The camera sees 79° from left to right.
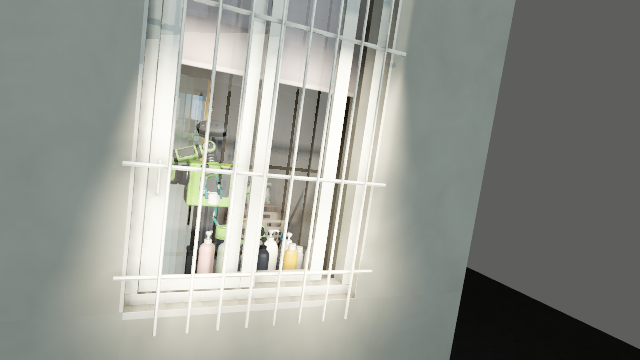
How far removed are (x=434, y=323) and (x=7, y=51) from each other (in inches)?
77.69

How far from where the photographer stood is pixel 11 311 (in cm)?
116.6

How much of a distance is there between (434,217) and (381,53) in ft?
2.559

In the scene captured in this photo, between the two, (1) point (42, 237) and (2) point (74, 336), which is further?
(2) point (74, 336)

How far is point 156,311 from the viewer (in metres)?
1.280

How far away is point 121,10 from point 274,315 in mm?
1150

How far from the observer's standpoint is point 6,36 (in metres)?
1.061

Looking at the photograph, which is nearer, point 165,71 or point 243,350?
point 165,71

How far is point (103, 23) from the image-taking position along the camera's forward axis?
114.8 cm

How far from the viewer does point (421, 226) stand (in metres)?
1.777

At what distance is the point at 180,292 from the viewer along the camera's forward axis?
1.418 metres

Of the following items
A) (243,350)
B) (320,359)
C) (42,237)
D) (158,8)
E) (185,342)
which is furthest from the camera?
(320,359)

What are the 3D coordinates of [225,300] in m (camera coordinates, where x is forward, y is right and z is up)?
(1.493, -0.366, -0.467)

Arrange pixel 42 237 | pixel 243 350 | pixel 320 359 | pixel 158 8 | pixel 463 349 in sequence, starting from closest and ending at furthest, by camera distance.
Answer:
pixel 42 237, pixel 158 8, pixel 243 350, pixel 320 359, pixel 463 349

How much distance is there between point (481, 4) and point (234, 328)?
1.726 metres

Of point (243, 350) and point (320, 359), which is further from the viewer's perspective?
point (320, 359)

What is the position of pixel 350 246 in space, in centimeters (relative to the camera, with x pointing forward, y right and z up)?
(169.3, 13.4, -29.2)

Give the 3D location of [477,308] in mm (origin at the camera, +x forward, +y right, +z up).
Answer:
(4298, 1756, -1433)

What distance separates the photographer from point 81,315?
124.8 centimetres

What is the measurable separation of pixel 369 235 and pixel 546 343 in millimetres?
3089

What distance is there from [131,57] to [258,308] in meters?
0.994

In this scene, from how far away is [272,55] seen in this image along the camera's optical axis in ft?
4.691

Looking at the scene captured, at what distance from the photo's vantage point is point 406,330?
1.839 m
